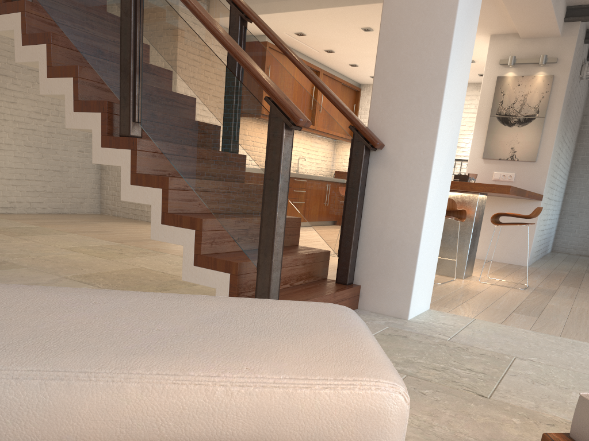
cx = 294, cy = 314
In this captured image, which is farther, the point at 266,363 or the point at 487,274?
the point at 487,274

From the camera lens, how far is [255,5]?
6488mm

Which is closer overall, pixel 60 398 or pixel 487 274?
pixel 60 398

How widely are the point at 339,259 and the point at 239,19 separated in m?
1.73

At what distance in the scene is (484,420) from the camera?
1.82m

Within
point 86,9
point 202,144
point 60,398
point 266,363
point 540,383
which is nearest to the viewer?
point 60,398

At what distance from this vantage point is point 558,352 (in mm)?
2777

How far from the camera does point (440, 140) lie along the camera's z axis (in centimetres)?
293

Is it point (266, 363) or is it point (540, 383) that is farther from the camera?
point (540, 383)

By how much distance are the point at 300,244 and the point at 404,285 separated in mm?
3521

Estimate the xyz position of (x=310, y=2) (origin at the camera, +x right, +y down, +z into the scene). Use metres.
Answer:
(0.20, -3.78, 6.09)

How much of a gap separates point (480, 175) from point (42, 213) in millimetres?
6067

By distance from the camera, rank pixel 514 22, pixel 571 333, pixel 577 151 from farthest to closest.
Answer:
pixel 577 151
pixel 514 22
pixel 571 333

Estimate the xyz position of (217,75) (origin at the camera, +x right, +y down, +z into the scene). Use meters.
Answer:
(-0.38, -1.17, 2.46)

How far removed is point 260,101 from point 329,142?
1.99 ft

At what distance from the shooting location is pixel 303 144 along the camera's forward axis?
3.26 metres

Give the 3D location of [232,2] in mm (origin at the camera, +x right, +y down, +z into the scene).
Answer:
(-415, -2098, 3368)

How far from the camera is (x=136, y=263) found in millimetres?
4102

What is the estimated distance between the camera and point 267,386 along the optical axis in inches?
29.1

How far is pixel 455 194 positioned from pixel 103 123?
334 centimetres

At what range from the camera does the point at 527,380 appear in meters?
2.28

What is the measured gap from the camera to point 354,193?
122 inches

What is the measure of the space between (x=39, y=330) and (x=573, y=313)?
3.98 meters
